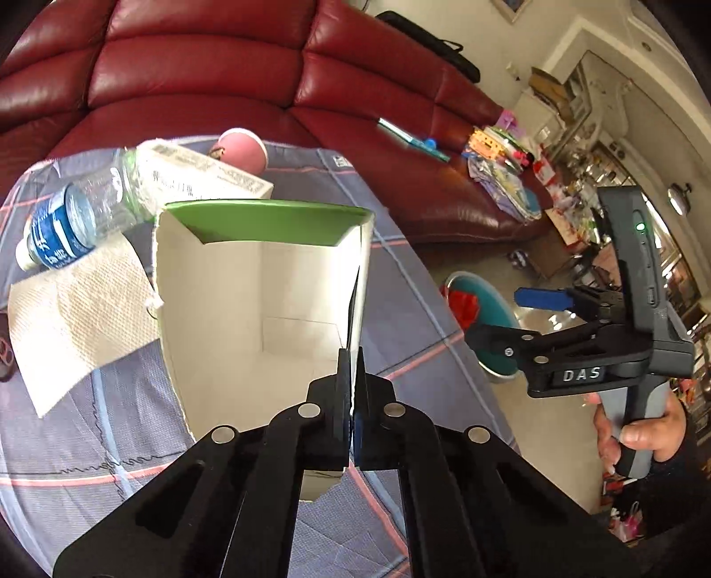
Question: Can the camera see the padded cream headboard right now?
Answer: No

Question: Give a pixel on the open green cardboard box, and its distance along the optical axis in cm.
Answer: (x=262, y=289), 15.9 cm

